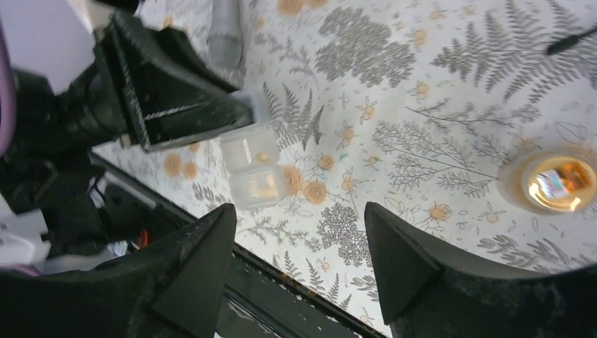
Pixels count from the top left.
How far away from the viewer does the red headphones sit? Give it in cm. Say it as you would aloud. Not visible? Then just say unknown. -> unknown
Range to the amber jar? Give it in cm. Say it as you would aloud. Not visible? Then just say unknown. -> Twenty centimetres.
